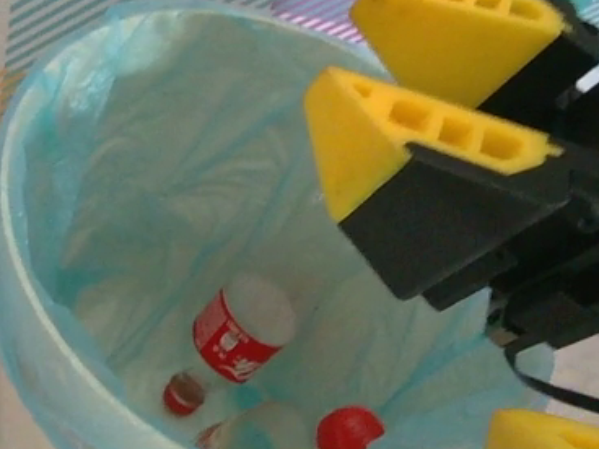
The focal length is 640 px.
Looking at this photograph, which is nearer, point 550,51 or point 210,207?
point 550,51

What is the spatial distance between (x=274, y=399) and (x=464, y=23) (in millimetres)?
374

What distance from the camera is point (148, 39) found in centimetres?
33.2

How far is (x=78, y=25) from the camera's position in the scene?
16.61 inches

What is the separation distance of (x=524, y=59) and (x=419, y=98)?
2.28 inches

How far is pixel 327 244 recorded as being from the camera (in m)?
0.454

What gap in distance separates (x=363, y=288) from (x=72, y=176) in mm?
213

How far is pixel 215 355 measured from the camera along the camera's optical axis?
1.465 feet

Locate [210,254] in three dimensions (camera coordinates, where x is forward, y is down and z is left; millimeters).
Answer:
(498, 23, 70)

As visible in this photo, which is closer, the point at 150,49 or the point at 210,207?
the point at 150,49

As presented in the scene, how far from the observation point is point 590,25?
0.214 meters

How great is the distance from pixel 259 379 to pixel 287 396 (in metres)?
0.039

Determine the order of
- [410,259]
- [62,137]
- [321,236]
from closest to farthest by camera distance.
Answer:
1. [410,259]
2. [62,137]
3. [321,236]

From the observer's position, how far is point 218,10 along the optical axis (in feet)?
1.146

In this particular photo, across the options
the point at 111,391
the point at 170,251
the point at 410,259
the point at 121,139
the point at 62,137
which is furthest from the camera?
the point at 170,251

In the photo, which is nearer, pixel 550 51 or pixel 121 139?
pixel 550 51

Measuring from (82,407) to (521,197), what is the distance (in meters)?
0.150

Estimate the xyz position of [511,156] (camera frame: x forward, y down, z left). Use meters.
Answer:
(0.168, -0.017, -0.053)

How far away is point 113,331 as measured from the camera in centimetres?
50.6

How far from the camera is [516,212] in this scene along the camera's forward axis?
159 millimetres

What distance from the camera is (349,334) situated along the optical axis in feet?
1.474

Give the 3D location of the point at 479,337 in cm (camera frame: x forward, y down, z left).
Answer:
(33.8, 5.7, -9.0)

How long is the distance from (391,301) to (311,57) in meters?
0.162
